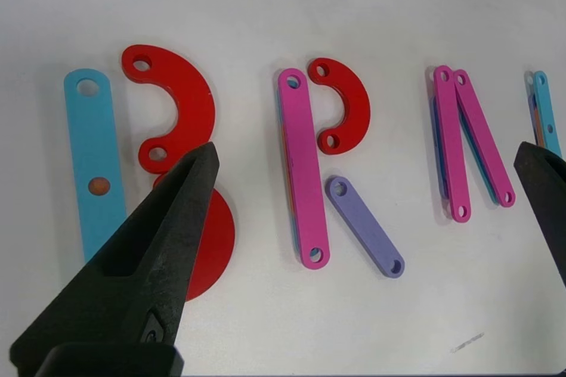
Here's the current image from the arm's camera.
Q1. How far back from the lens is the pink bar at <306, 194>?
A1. The pink bar at <306, 194> sits about 9.8in away.

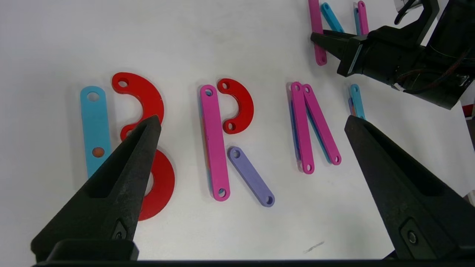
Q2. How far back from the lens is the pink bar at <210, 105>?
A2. The pink bar at <210, 105> sits about 10.7in away.

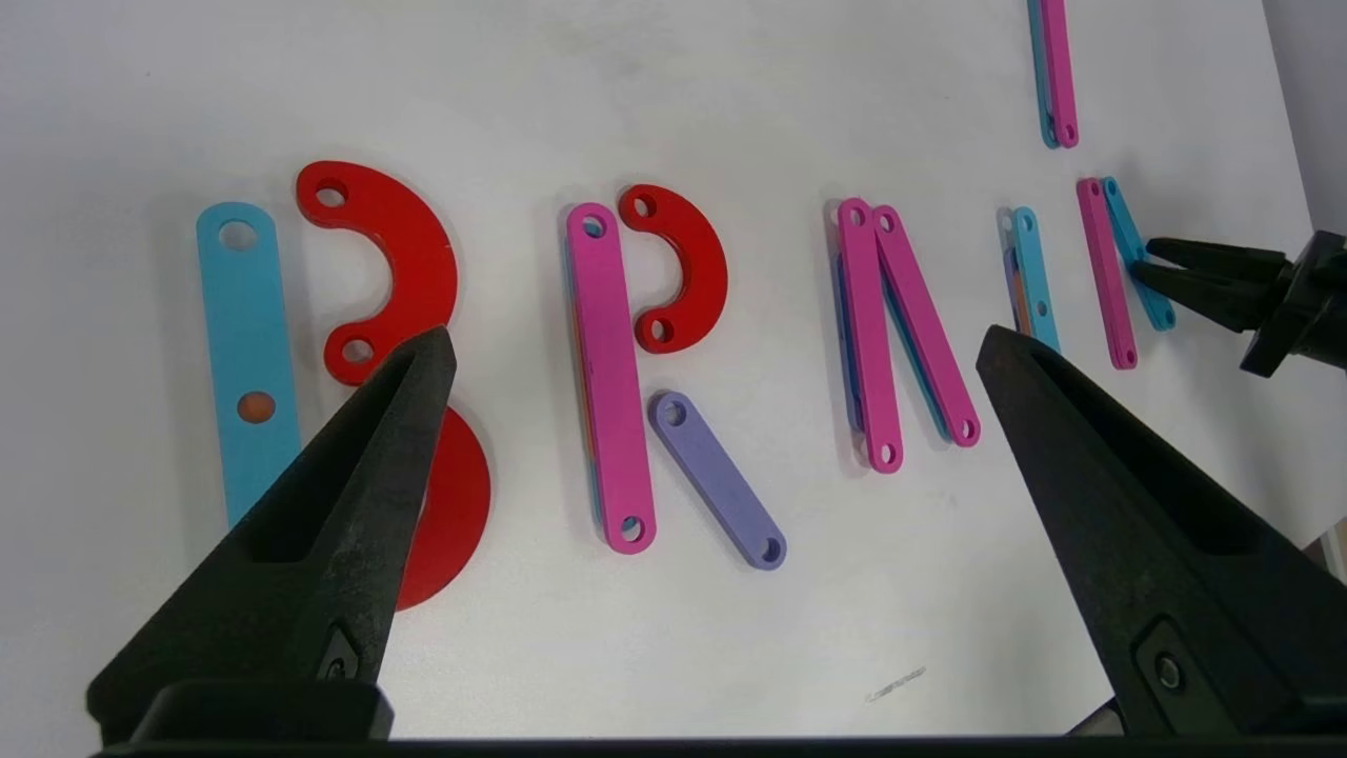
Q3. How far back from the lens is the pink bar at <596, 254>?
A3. The pink bar at <596, 254> sits about 10.0in away.

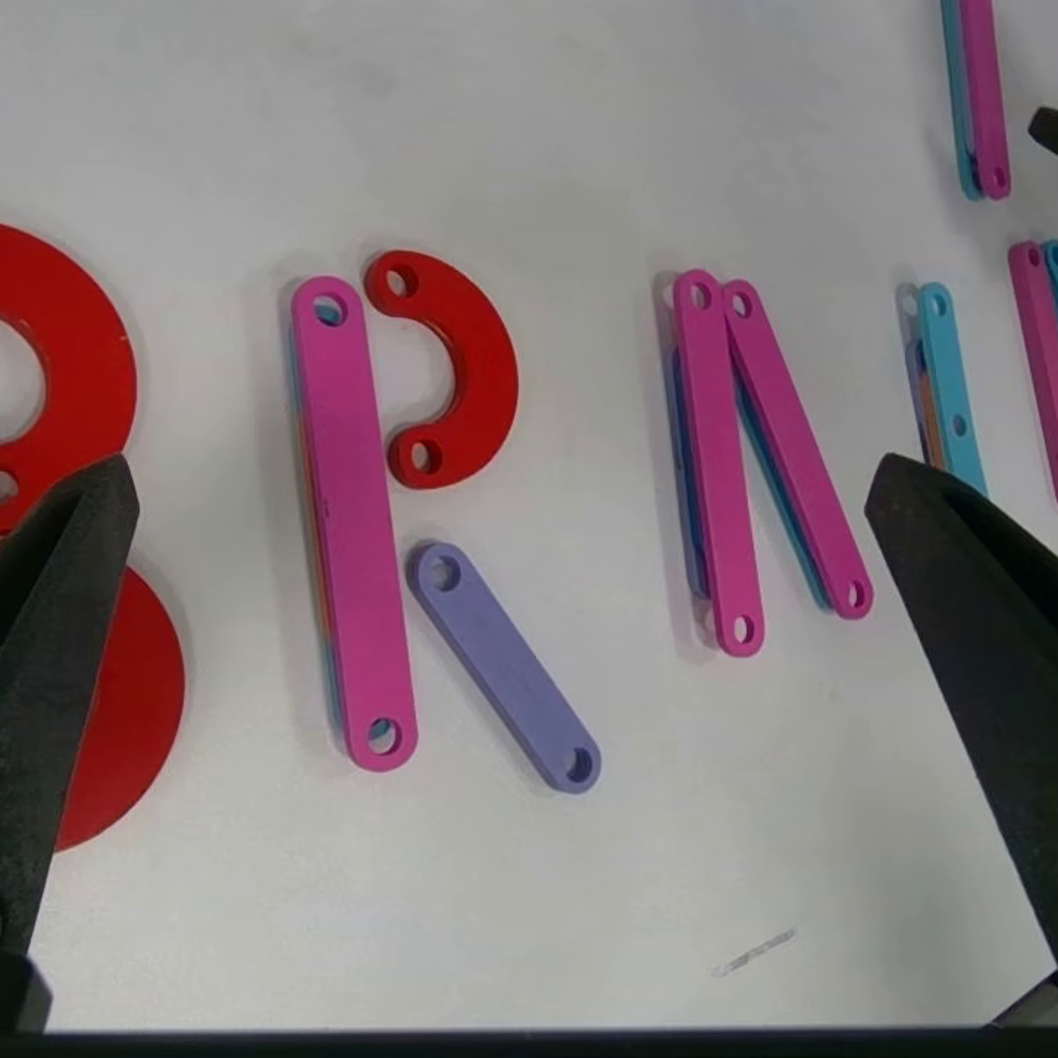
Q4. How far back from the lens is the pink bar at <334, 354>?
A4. The pink bar at <334, 354> sits about 9.9in away.

